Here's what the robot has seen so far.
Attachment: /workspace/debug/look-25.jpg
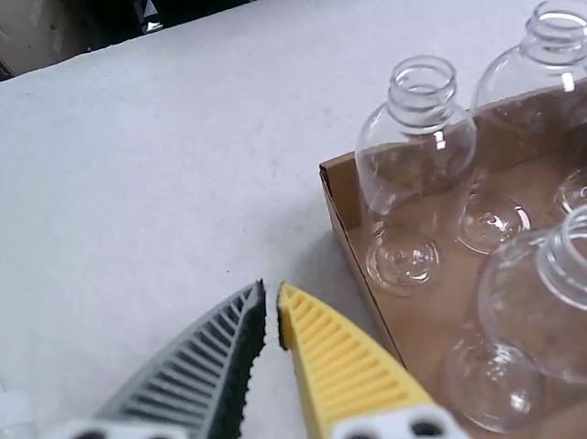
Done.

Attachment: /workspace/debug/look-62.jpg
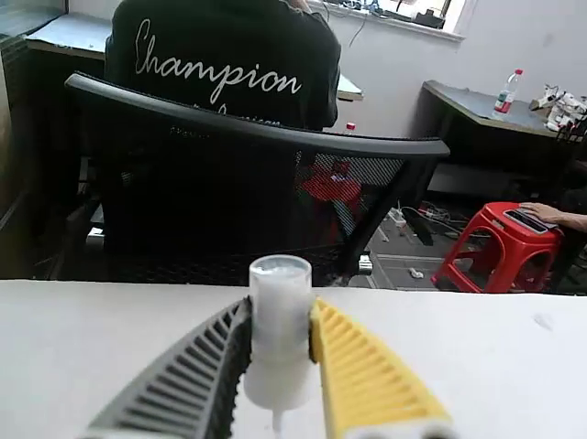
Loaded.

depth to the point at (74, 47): 121.0 centimetres
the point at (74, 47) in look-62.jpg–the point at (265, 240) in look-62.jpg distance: 98.9 centimetres
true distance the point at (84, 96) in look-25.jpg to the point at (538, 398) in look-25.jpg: 39.2 centimetres
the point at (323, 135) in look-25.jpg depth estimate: 28.8 centimetres
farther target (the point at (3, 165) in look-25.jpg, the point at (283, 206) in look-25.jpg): the point at (3, 165) in look-25.jpg
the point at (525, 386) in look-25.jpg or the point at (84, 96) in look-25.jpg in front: the point at (525, 386) in look-25.jpg
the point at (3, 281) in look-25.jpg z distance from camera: 26.3 centimetres
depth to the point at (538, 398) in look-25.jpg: 17.2 centimetres
